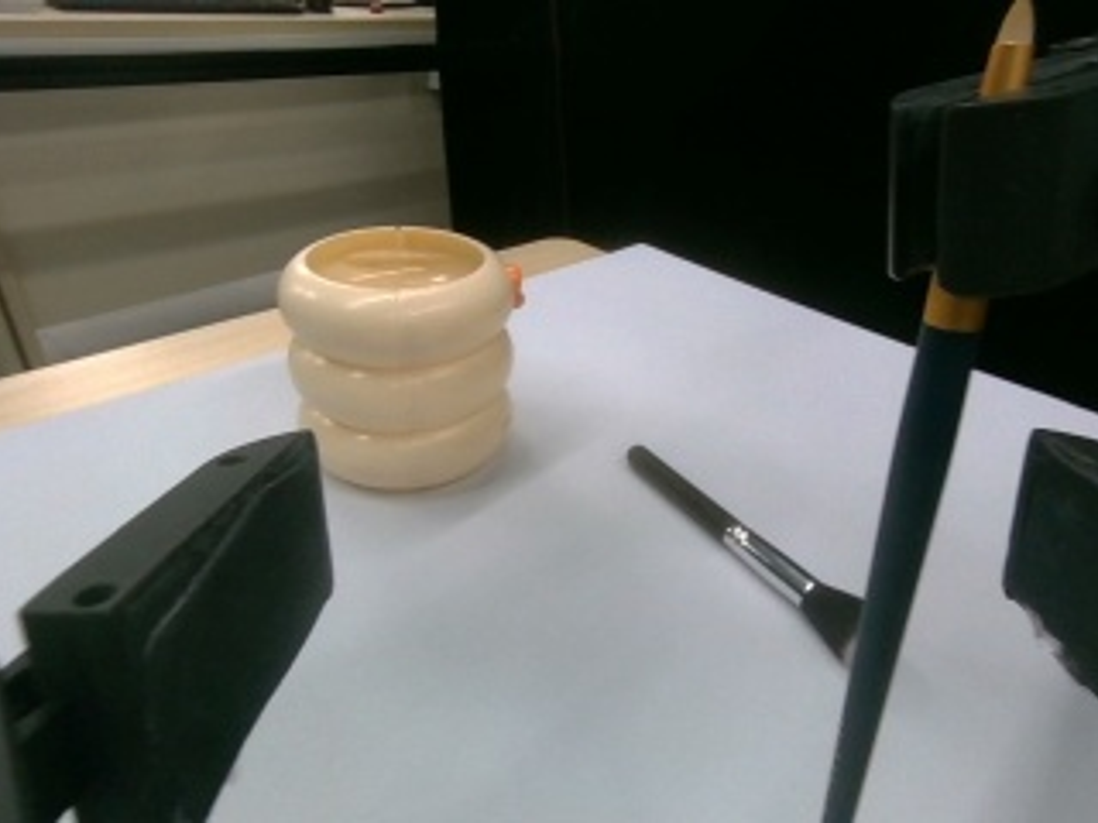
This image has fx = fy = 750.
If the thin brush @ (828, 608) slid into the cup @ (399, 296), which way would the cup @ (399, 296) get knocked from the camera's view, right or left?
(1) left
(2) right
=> (1) left
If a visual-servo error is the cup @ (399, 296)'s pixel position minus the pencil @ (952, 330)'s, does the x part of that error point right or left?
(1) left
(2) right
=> (1) left
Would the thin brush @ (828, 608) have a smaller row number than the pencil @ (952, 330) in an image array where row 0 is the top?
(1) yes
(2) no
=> (2) no
